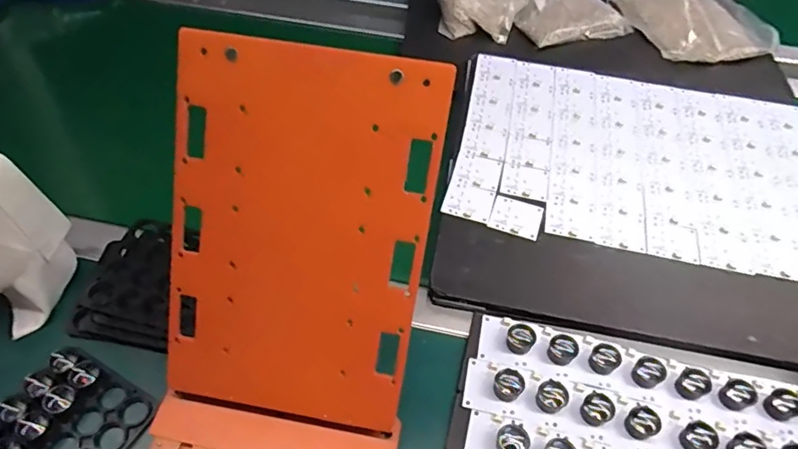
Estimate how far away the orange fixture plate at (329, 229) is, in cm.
33.1
